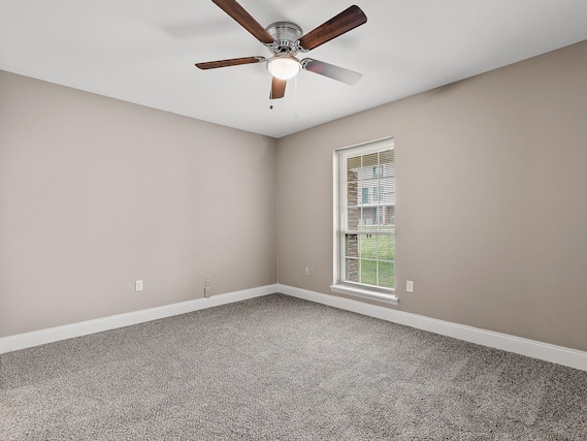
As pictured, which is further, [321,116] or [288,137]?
[288,137]

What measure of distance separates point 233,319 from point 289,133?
2.78 metres

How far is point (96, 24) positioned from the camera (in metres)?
2.30

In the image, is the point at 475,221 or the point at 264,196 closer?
the point at 475,221

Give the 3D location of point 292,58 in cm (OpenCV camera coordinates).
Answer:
(-1, -112, 228)

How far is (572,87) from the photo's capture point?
8.31ft

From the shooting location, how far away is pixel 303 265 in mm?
4803

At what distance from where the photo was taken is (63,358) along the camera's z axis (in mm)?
2775

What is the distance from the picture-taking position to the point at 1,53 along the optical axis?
2.67 metres

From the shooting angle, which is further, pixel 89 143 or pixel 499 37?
pixel 89 143

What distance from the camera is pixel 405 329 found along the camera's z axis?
3411mm

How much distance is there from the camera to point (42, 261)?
3144mm

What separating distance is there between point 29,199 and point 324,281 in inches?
132

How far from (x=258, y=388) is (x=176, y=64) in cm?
266

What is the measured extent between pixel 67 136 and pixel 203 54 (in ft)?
5.54

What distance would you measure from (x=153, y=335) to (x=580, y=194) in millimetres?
3935

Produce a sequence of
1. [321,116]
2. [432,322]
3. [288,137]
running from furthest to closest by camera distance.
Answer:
[288,137], [321,116], [432,322]

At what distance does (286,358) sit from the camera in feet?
8.99

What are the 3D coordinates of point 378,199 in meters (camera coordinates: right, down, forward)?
(1.03, -0.25, 4.01)

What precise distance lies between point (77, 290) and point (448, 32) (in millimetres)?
3982

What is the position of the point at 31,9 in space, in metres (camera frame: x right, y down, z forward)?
(-1.68, -1.35, 2.16)

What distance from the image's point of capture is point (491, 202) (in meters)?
2.97

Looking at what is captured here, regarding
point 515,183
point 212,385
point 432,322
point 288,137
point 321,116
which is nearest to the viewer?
point 212,385
